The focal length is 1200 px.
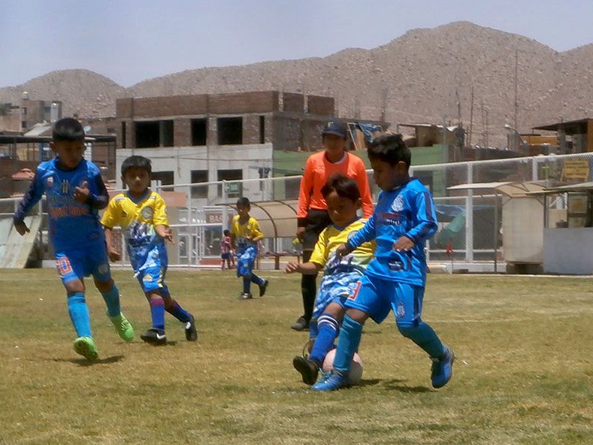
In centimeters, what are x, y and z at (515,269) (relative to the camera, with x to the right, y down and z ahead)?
(544, 117, 2961)

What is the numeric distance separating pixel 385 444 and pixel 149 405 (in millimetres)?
1827

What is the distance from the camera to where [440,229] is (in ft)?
106

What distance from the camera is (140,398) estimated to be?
7.00m

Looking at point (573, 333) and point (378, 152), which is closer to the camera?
point (378, 152)

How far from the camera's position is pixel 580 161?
2834 cm

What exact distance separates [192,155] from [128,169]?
230 ft

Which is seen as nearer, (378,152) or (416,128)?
(378,152)

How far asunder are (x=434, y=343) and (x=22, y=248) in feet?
117

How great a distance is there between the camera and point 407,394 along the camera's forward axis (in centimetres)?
708

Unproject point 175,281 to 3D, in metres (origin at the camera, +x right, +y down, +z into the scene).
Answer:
(-2.75, 1.34, 27.31)

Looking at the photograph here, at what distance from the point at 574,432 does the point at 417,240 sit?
1.77 metres

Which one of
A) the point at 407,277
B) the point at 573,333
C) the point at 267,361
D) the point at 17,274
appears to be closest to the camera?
the point at 407,277

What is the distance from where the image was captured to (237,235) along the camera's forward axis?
1964 centimetres

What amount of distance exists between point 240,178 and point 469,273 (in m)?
46.5

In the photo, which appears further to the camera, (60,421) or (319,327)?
(319,327)

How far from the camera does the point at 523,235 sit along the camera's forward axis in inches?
1160

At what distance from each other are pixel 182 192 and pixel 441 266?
14.6 meters

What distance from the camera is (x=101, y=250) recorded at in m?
9.48

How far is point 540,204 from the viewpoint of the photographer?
29.2 metres

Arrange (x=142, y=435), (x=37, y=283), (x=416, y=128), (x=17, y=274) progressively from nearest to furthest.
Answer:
(x=142, y=435)
(x=37, y=283)
(x=17, y=274)
(x=416, y=128)

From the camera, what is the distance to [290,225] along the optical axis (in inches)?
1406

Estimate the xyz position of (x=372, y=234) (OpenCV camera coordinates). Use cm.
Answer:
(47, 8, 734)
